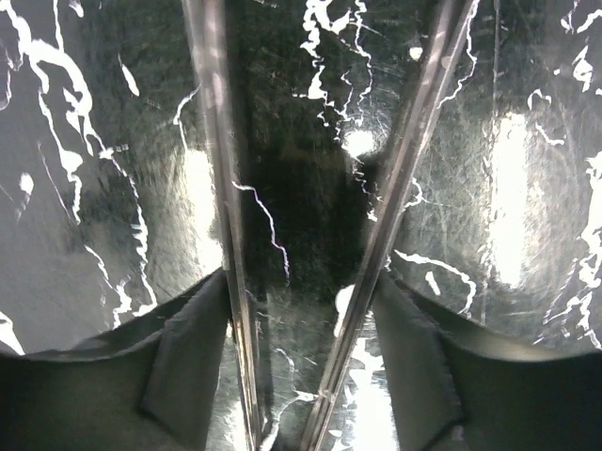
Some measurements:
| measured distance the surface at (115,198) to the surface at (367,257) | 10.3cm |
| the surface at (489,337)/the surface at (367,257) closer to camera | the surface at (489,337) |
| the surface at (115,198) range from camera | 14.5cm |
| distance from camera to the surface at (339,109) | 13.5cm |
